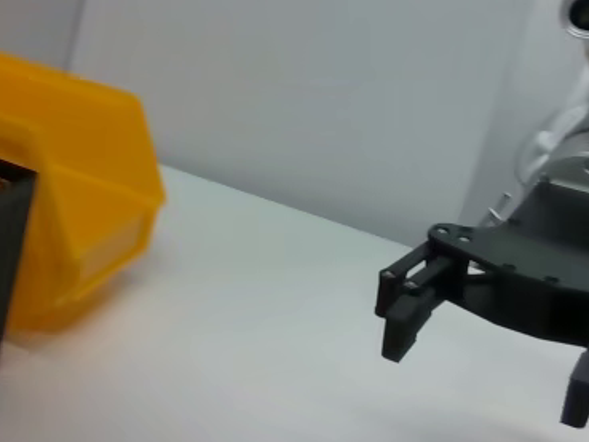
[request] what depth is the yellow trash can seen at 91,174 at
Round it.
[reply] Around 25 inches
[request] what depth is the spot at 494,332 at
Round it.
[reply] Around 29 inches
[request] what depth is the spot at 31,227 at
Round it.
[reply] Around 19 inches
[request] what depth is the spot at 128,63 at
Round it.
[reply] Around 37 inches
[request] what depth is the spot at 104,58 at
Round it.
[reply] Around 37 inches
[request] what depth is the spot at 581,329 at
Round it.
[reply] Around 16 inches
